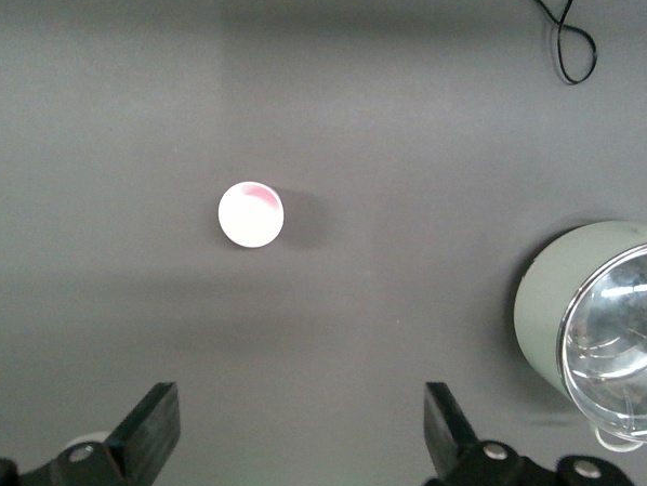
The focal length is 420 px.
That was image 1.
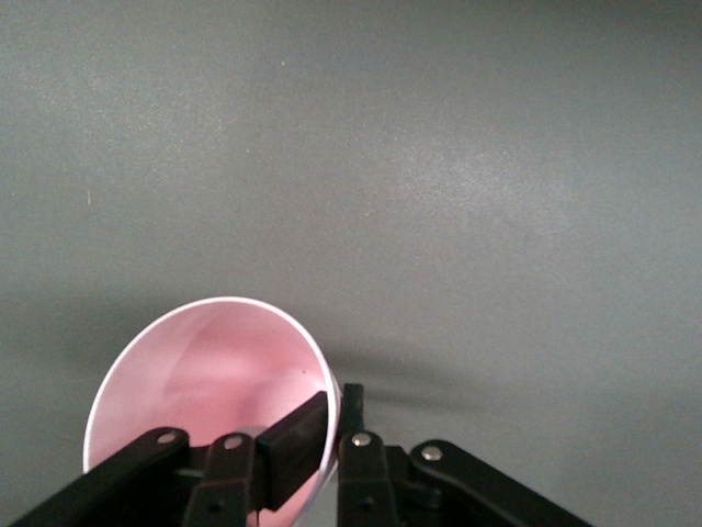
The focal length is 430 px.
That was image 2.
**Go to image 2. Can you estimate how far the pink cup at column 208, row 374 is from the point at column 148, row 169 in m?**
0.106

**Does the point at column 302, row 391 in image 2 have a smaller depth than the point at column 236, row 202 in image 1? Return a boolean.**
true

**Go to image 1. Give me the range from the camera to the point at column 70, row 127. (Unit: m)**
0.552

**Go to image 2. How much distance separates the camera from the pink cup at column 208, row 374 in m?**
0.195

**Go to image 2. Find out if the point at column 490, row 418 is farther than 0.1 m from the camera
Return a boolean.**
true

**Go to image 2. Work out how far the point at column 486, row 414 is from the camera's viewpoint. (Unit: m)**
0.223

